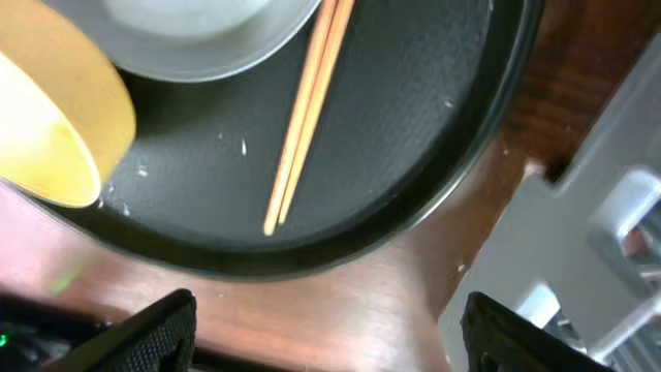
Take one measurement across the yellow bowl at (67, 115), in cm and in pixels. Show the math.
True span: about 10.4 cm
Edge pixels: (67, 21), (67, 206)
Span in pixels = 206 - 21 = 185 px
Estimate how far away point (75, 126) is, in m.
0.153
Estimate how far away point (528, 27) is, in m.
0.152
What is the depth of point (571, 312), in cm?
15.3
